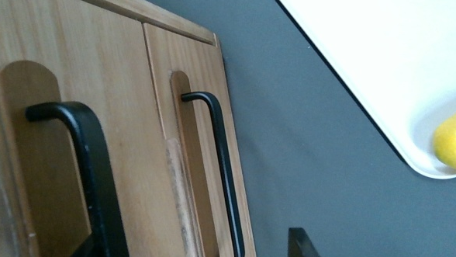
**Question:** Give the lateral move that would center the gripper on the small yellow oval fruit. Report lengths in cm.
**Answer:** 22.2 cm to the right

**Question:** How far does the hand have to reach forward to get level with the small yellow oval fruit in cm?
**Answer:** about 12.4 cm

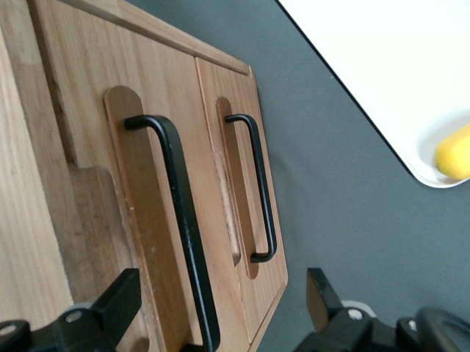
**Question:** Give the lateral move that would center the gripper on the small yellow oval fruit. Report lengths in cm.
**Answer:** 24.2 cm to the right

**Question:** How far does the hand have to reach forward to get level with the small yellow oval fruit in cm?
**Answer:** about 16.0 cm

